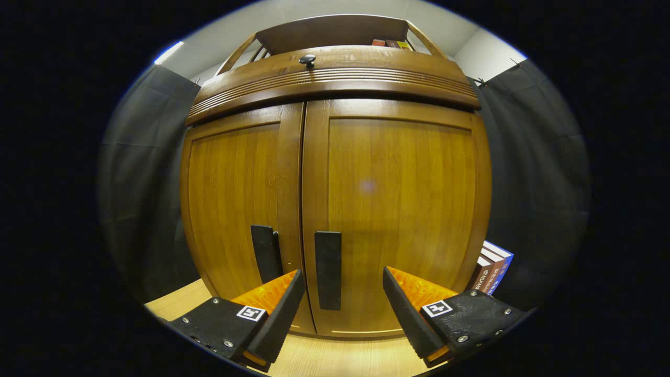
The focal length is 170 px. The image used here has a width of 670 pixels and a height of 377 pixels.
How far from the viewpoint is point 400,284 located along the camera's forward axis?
105 millimetres

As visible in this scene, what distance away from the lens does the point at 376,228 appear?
21.1 cm

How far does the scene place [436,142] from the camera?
191 mm

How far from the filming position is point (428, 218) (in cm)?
20.0

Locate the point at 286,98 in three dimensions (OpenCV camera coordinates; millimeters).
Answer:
(-78, -164, 214)

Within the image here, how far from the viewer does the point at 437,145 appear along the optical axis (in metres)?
0.191

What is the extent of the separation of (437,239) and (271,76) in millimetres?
402

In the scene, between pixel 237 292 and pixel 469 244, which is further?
pixel 237 292

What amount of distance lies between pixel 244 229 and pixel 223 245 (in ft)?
0.251

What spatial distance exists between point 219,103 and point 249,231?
0.923 feet

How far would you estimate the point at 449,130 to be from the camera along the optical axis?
0.612 ft

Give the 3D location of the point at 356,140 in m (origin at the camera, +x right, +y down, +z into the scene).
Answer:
(0.025, -0.076, 0.206)

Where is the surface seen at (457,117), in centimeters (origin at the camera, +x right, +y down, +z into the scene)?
(18.3, -13.0, 18.1)

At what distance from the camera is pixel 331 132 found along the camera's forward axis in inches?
8.21

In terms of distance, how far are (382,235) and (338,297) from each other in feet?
0.405

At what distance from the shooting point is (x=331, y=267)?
0.202 m

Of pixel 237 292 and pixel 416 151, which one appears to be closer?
pixel 416 151

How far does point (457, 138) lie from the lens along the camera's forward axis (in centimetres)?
18.5

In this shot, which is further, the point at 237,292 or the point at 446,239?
the point at 237,292

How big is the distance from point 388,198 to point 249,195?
0.201 meters

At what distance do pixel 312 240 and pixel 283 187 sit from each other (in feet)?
0.304
